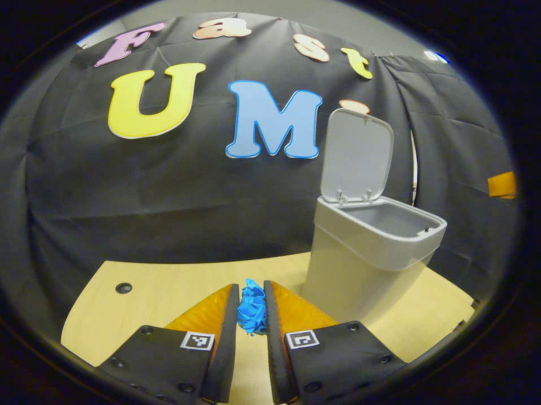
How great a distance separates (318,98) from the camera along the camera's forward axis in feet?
2.143

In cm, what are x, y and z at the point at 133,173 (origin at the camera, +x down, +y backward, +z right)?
(-11.5, -46.2, -44.8)

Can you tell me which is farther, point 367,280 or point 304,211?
point 304,211

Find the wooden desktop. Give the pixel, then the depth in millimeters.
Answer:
[165,292], 373 millimeters

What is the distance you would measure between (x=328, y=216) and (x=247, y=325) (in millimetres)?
259

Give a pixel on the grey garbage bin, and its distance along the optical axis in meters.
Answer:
[368, 256], 0.215 meters

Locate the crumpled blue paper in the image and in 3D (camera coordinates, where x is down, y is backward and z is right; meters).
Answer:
(252, 306), at (0.083, -0.106, -0.010)

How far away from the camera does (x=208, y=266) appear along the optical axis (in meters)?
0.532

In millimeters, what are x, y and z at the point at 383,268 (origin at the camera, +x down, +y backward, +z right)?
(96, -191, 155)

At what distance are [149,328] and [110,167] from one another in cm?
63.8

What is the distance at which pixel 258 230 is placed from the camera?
0.683 m

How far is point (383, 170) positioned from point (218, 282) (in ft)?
1.887

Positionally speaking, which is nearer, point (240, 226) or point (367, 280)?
point (367, 280)

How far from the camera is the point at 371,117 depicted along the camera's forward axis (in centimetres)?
32.6

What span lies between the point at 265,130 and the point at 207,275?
23.28 inches

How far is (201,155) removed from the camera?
1.776ft

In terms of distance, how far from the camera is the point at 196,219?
58.2 cm

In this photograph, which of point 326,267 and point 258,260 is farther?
point 258,260

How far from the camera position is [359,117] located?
0.318m

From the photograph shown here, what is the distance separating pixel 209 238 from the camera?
2.015ft
